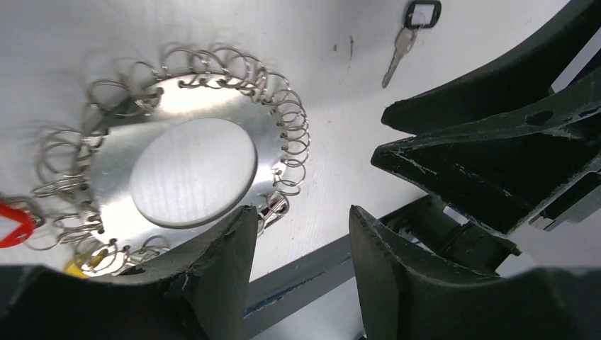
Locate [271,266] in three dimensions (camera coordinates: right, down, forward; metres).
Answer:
(-0.032, 0.091, 0.301)

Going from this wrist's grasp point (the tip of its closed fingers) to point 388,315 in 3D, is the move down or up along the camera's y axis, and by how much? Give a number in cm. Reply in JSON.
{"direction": "down", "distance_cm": 1.8}

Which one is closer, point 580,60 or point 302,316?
point 580,60

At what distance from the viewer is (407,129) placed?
0.189 m

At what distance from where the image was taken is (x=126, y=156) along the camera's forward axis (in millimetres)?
158

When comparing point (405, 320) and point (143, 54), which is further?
point (143, 54)

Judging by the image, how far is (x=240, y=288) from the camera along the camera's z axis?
115 millimetres

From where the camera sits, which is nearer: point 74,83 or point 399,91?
point 74,83

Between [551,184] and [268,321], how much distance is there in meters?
0.322

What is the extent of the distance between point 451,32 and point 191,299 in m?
0.296

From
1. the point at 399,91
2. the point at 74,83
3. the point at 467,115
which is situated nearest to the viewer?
the point at 74,83

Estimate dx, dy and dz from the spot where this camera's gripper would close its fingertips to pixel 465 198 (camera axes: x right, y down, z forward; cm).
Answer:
(8.0, -0.6, 0.1)

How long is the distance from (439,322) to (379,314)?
0.038 metres

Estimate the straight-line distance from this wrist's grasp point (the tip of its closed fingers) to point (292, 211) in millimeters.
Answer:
120

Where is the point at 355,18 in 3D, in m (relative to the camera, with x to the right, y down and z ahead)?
(0.033, -0.101, 0.199)

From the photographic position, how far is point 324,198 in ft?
0.948

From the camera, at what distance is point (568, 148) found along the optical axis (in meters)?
0.121

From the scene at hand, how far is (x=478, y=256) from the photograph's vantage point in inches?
16.09

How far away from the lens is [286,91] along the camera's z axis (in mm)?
197

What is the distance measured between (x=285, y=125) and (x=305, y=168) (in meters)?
0.049

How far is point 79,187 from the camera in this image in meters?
0.152

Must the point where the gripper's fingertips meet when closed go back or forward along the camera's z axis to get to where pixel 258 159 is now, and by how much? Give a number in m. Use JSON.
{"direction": "forward", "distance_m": 0.064}

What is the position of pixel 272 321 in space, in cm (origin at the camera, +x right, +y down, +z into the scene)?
(-3.8, 17.6, 36.5)

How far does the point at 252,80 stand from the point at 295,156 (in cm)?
7.3

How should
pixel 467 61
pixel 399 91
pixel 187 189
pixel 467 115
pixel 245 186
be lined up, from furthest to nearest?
1. pixel 467 61
2. pixel 399 91
3. pixel 245 186
4. pixel 187 189
5. pixel 467 115

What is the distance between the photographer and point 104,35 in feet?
0.416

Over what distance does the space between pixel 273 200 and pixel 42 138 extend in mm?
150
